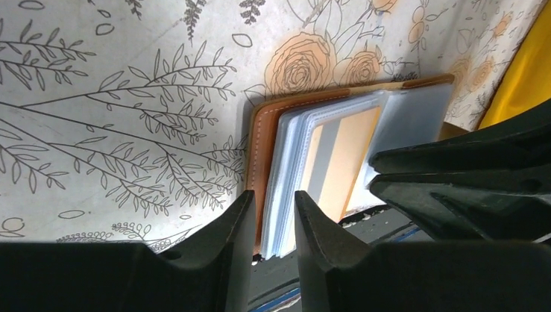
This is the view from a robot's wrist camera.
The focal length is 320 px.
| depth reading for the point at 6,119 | 0.091 meters |
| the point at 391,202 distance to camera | 0.197 meters |
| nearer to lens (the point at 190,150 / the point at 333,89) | the point at 190,150 |
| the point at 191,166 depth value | 0.138 meters |
